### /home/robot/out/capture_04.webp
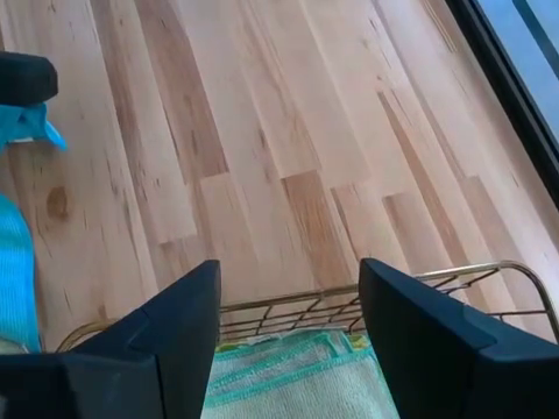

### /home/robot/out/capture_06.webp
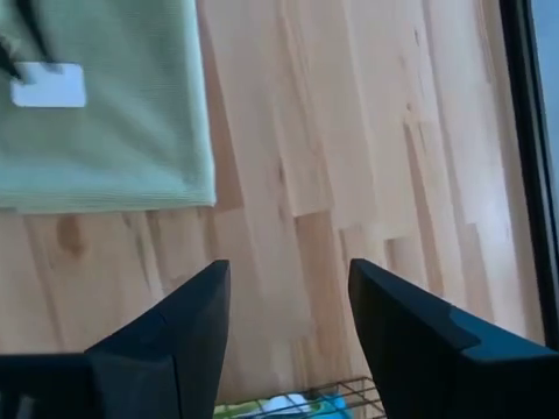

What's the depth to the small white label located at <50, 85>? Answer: 11.6 in
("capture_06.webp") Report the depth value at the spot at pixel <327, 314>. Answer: 14.9 in
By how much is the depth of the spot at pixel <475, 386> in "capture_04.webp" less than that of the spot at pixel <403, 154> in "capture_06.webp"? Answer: 13.2 in
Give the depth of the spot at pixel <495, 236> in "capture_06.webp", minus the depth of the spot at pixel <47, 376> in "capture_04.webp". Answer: 15.7 in
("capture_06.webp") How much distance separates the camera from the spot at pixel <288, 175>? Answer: 14.2 in
